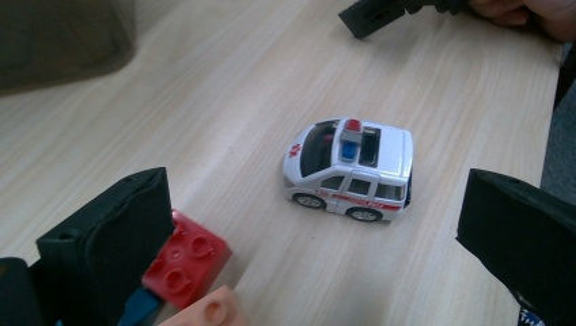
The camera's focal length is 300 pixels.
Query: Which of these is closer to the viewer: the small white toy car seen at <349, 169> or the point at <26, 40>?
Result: small white toy car seen at <349, 169>
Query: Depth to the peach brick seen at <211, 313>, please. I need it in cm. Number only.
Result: 11.5
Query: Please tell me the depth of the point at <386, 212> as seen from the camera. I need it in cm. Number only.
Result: 14.2
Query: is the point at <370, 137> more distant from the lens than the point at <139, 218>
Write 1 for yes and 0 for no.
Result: 1
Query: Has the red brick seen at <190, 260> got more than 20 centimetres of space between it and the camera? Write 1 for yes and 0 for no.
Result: 0
